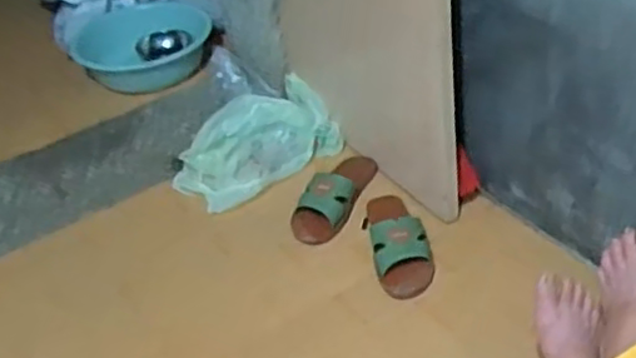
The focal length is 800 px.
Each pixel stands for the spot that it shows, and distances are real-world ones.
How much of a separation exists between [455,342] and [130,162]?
775mm

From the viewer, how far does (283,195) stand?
4.434ft

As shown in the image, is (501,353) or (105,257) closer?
(501,353)

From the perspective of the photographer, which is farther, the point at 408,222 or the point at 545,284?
the point at 408,222

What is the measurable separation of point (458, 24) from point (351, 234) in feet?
1.219

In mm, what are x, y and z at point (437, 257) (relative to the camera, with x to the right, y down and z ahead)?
(184, 120, 1210)

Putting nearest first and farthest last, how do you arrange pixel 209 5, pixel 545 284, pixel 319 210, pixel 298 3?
1. pixel 545 284
2. pixel 319 210
3. pixel 298 3
4. pixel 209 5

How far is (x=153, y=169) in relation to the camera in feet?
5.176

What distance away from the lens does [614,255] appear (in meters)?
0.926

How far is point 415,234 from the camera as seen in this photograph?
3.916ft

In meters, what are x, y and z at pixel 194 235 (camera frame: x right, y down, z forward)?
(-0.202, 0.094, 1.348)

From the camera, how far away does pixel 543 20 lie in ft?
3.428

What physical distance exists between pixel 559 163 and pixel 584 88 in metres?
0.157

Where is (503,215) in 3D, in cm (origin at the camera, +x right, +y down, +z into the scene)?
(31.2, 6.2, 131.4)

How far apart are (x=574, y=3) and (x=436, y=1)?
0.178 m

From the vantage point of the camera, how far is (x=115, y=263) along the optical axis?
52.00 inches

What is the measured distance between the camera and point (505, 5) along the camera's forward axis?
1103mm

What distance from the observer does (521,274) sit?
116.0 cm

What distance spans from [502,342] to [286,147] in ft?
1.965

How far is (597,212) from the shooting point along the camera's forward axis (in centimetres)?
113.2

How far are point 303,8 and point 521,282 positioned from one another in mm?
630

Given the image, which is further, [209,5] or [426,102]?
[209,5]

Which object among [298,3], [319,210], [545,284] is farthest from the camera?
[298,3]
